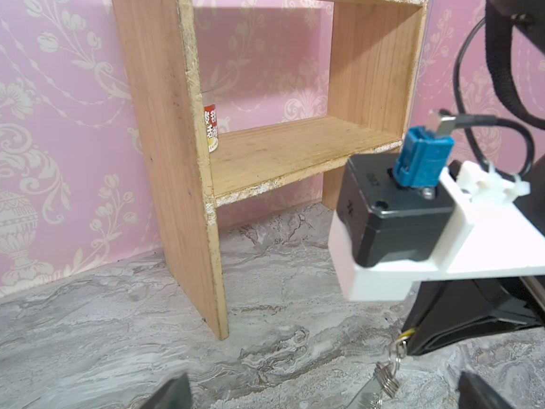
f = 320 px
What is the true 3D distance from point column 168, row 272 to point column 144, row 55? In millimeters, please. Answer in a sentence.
The direct distance between point column 168, row 272 and point column 144, row 55 works out to 352 millimeters.
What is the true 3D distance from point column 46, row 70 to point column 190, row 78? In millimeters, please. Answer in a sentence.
The direct distance between point column 46, row 70 and point column 190, row 78 works out to 317 millimeters.
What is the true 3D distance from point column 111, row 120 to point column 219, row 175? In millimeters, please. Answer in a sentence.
The direct distance between point column 111, row 120 and point column 219, row 175 works out to 257 millimeters.
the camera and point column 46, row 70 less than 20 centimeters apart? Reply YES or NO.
NO
